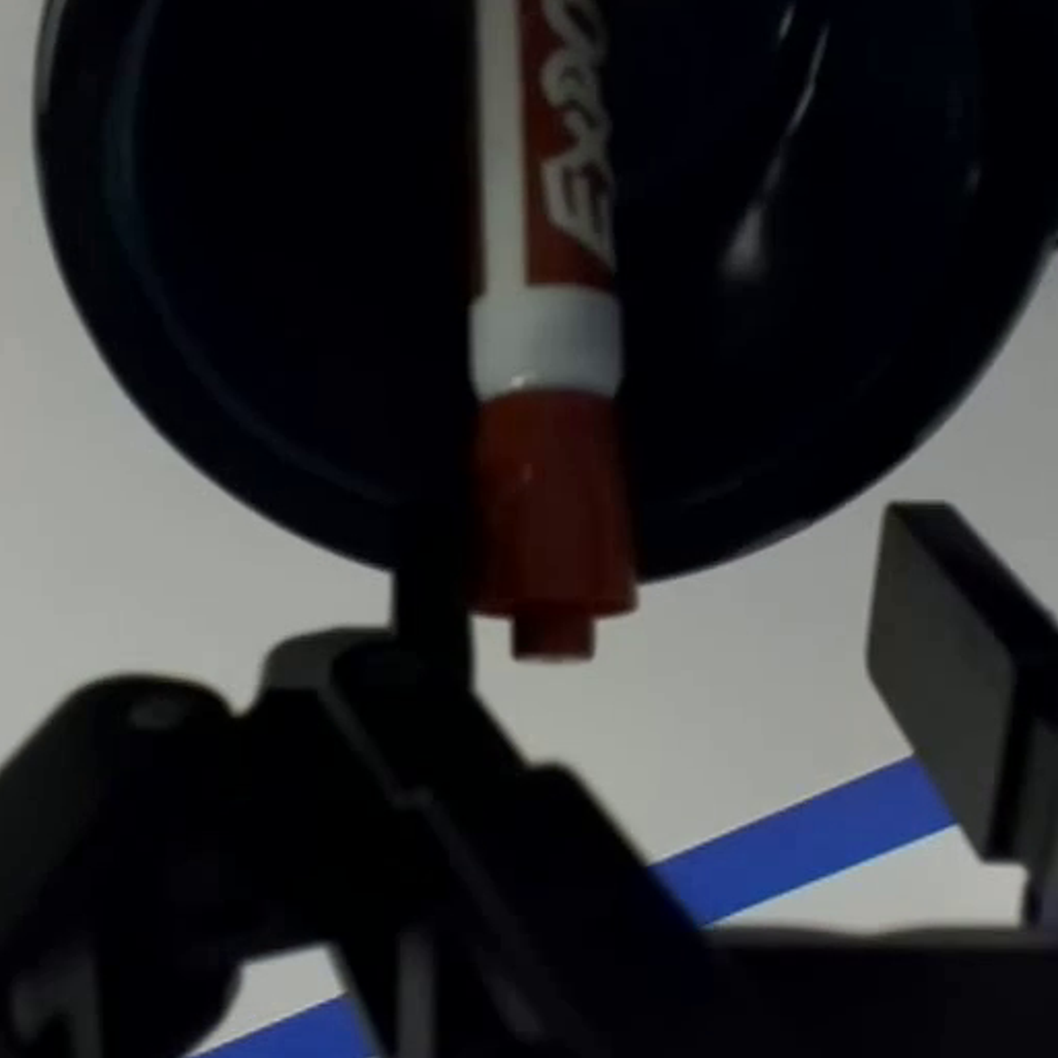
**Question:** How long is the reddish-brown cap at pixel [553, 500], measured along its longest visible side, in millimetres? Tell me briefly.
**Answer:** From one end to the other, the reddish-brown cap at pixel [553, 500] is roughly 29mm.

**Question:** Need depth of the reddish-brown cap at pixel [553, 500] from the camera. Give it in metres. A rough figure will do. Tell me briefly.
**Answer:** From the lens, the reddish-brown cap at pixel [553, 500] is about 0.16m away.

